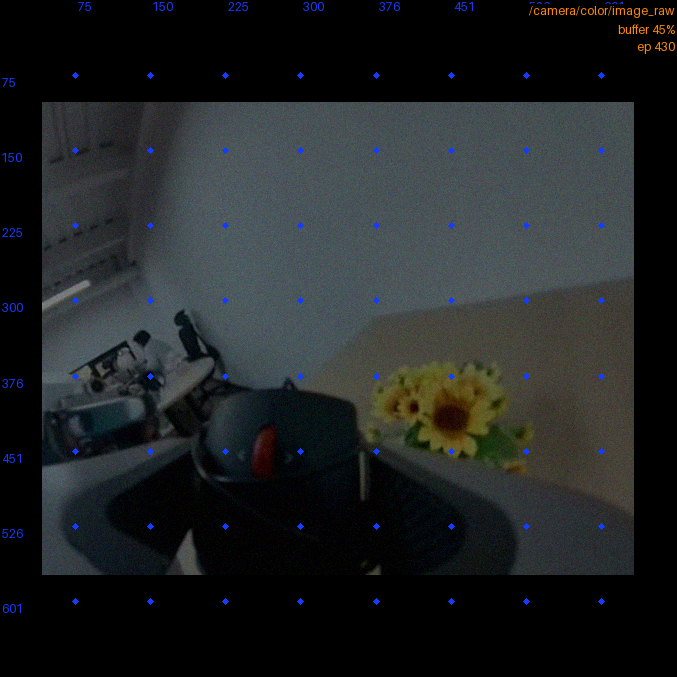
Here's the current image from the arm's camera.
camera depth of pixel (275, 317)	5.2 feet
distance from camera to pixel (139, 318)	12.6 feet
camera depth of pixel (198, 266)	6.3 feet
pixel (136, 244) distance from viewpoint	9.3 feet
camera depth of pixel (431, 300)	3.0 feet
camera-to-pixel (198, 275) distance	6.6 feet
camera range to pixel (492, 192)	2.0 feet
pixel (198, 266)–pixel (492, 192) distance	7.0 feet
